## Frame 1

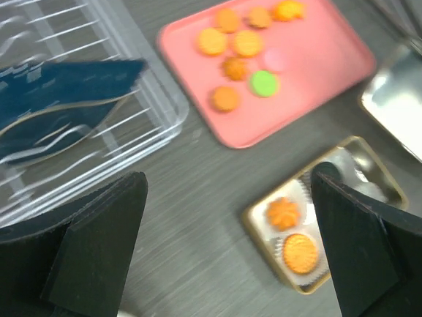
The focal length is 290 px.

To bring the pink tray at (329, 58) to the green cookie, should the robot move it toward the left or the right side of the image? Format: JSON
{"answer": "left"}

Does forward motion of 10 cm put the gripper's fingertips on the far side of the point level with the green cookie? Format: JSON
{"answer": false}

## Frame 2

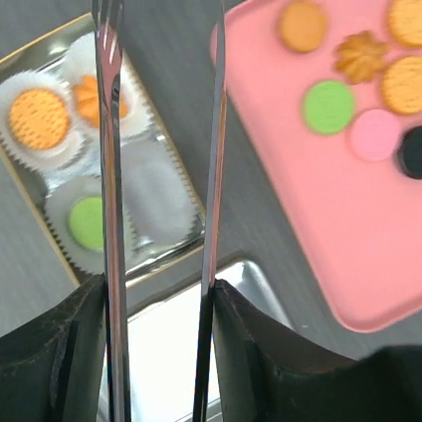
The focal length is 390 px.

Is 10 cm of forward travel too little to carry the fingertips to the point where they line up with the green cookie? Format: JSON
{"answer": true}

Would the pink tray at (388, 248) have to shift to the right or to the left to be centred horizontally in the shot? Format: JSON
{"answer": "left"}

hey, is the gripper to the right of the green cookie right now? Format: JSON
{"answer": false}

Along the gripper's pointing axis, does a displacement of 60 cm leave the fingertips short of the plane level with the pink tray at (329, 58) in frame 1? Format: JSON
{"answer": false}

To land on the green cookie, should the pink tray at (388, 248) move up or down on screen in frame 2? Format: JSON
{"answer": "up"}

